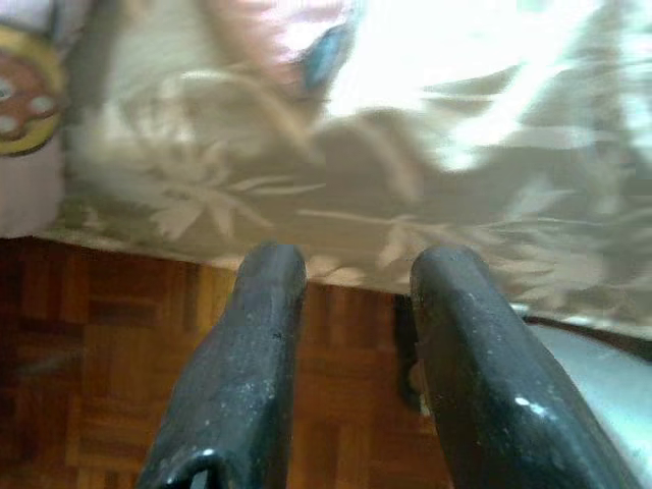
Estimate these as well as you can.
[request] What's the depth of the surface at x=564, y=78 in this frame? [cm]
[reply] 17.9 centimetres.
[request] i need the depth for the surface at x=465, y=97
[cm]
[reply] 18.3 centimetres.
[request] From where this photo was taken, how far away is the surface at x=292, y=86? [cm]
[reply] 18.5 centimetres.
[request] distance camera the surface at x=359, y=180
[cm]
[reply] 23.2 centimetres.
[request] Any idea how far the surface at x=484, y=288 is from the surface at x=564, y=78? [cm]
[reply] 15.1 centimetres.
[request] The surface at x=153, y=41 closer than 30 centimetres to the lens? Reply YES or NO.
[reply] YES.
